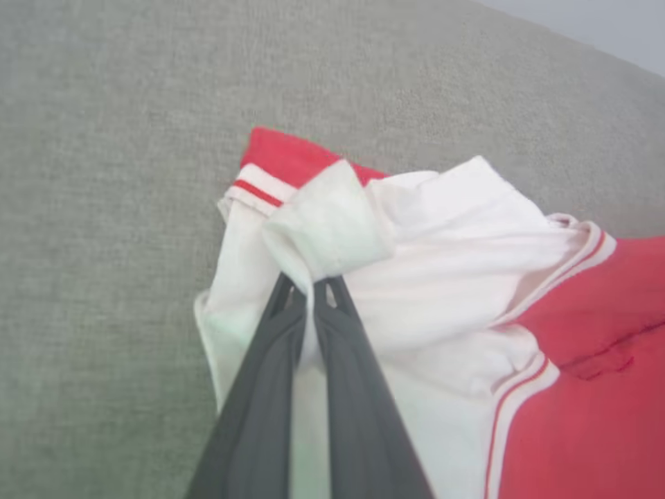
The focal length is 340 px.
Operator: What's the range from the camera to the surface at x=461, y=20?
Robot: It's 27.1 cm away.
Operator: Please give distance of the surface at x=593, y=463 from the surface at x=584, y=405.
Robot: Best guess: 2.5 cm.
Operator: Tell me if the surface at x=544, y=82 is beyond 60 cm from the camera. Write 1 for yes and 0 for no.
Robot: 0
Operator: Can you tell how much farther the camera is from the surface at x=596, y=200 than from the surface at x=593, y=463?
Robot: That's about 6.9 cm.
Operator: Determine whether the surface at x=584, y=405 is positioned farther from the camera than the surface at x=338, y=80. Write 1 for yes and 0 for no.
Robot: 0
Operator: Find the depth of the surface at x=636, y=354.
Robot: It's roughly 18.8 cm from the lens.
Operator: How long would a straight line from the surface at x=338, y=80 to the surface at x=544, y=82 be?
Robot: Straight line: 18.4 cm.
